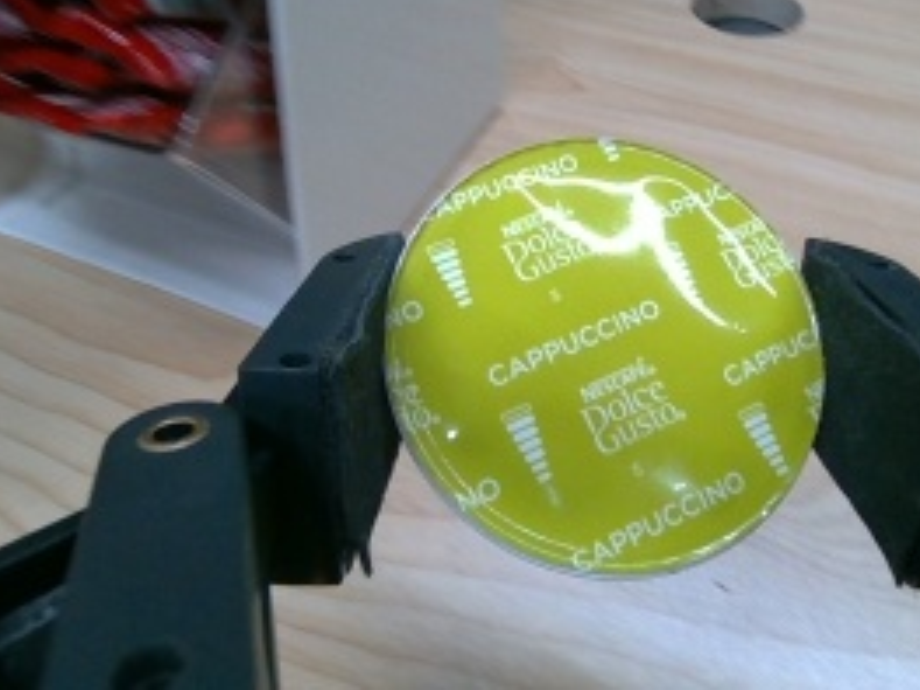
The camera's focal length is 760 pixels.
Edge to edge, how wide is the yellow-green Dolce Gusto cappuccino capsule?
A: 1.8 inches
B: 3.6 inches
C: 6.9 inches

A: 1.8 inches

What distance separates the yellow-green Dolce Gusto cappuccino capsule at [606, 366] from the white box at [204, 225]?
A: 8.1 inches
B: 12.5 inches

A: 8.1 inches

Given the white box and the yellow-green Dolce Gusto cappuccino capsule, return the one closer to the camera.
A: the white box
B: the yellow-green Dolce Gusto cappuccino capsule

B: the yellow-green Dolce Gusto cappuccino capsule

